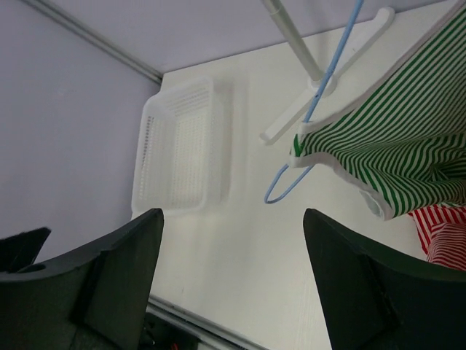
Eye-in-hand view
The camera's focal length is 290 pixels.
Question: Is the striped cloth seen at <419, 105> less than 50cm away from the gripper tips or not? (Y/N)
Answer: Y

